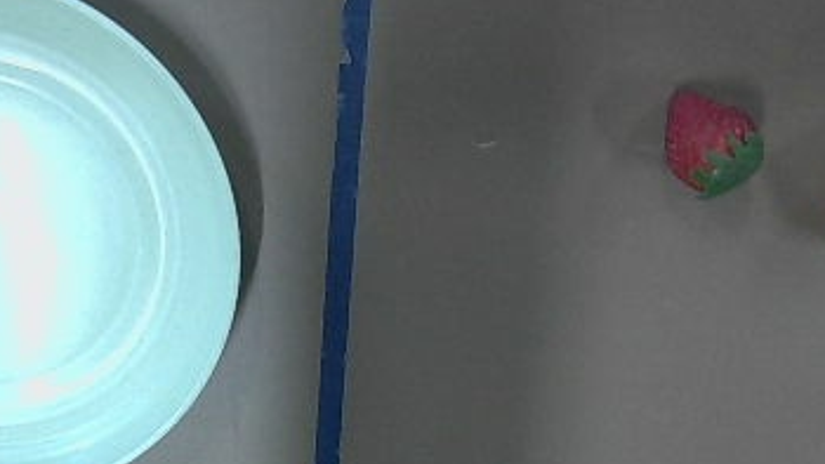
In reality, the strawberry at (715, 147) is 0.03 m wide.
